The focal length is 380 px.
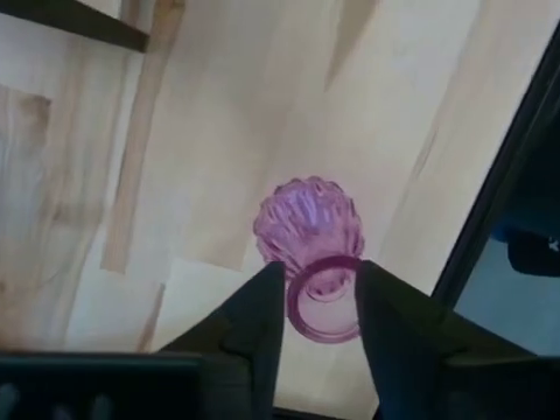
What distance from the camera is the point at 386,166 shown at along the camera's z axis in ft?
0.81

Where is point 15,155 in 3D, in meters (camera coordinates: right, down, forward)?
(-0.156, -0.032, 0.226)

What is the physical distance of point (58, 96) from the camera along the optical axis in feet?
0.72

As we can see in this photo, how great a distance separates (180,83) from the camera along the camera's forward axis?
0.727 ft

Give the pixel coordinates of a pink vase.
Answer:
(310, 225)

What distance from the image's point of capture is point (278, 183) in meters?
0.24

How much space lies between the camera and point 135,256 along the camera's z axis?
0.25 meters

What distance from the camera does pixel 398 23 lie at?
22.1 centimetres

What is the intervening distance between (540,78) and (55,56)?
0.963 ft

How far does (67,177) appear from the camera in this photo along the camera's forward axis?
9.14 inches

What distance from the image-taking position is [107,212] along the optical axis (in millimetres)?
241

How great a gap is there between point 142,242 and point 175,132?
0.07m

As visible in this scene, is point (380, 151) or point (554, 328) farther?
point (554, 328)

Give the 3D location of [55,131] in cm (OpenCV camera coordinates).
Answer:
(-13.1, -4.6, 22.4)

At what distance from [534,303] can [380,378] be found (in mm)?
1312

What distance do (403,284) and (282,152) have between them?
162 mm

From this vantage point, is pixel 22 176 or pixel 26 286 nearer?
pixel 22 176
